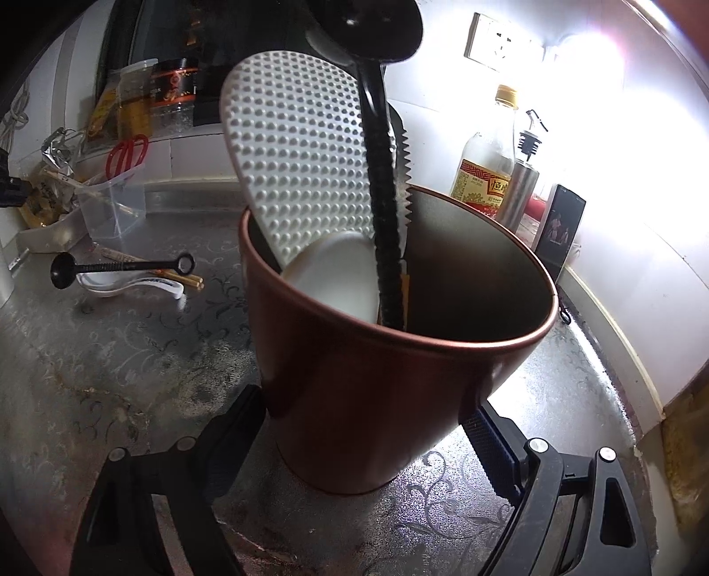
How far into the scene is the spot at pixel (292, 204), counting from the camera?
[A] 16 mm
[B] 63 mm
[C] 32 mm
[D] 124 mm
[B]

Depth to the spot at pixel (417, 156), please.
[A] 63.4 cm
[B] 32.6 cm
[B]

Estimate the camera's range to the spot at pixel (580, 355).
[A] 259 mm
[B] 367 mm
[A]

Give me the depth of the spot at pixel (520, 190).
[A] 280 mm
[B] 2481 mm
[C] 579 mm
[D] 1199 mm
[A]

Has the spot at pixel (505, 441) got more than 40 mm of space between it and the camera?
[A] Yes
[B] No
[A]

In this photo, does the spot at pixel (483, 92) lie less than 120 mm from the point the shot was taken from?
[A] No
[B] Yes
[A]

